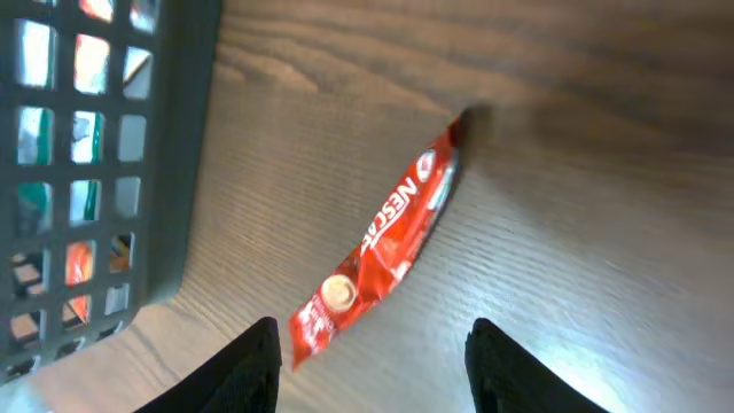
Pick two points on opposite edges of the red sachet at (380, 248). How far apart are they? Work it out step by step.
Actual size: about 2.6 cm
Endpoints: (365, 236), (408, 269)
Apparent size = sqrt((408 - 365)^2 + (269 - 236)^2) = 54 px
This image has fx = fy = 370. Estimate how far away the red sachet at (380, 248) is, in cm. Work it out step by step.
Depth = focal length * actual size / apparent size = 370 * 2.6 / 54 = 17.8 cm
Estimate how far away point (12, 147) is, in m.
0.16
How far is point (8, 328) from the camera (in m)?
0.19
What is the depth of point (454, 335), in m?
0.17
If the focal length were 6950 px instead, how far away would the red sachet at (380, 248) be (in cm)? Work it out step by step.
Depth = focal length * actual size / apparent size = 6950 * 2.6 / 54 = 334.6 cm
